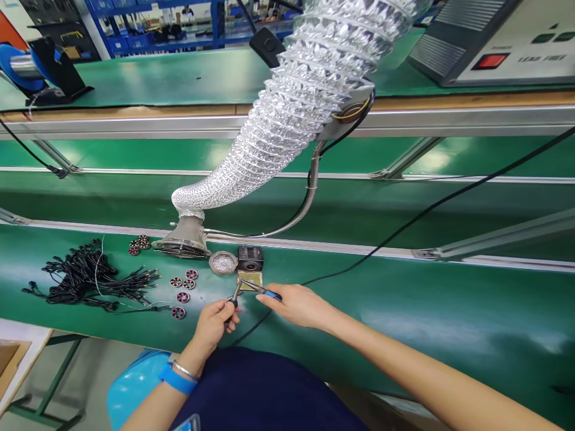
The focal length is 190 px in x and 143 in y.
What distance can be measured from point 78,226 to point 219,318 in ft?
2.458

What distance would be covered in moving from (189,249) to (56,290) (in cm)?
48.1

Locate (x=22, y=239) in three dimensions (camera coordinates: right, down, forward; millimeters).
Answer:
(-1019, 128, 416)

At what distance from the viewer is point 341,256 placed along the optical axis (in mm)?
749

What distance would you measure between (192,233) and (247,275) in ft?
0.764

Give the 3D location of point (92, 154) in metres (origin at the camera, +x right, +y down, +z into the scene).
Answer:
(-1.033, -0.470, 0.752)

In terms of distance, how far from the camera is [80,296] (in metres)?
0.374

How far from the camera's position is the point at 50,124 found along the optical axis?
19.6 centimetres

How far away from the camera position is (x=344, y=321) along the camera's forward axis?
32.6 cm

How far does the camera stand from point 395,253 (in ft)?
2.650

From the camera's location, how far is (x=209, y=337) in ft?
1.016

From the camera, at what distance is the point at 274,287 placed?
1.251ft

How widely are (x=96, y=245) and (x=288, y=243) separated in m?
0.671

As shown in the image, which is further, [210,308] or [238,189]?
[210,308]

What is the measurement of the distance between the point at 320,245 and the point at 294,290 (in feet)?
1.178

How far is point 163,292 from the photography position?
18.34 inches

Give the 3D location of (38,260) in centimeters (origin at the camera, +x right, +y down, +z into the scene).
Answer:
(-84.7, 21.7, 38.8)

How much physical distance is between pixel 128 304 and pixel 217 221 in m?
0.723

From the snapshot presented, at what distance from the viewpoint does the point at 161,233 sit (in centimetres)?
59.5
